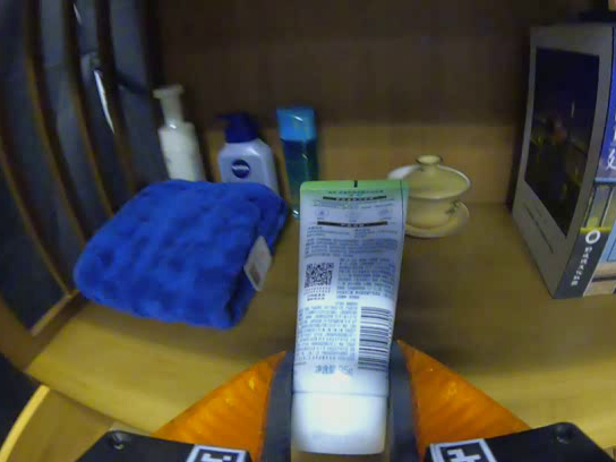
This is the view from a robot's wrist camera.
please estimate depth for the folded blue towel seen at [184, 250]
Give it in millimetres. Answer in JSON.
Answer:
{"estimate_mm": 295}
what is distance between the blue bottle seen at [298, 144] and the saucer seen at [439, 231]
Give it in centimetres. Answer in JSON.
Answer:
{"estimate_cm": 18.5}
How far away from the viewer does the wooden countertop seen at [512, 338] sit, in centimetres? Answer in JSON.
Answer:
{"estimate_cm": 24.0}
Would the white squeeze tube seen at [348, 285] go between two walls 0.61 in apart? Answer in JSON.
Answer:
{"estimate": false}
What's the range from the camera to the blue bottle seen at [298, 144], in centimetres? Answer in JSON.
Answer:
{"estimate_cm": 40.0}
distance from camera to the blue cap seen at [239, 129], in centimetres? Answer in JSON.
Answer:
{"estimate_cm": 40.7}
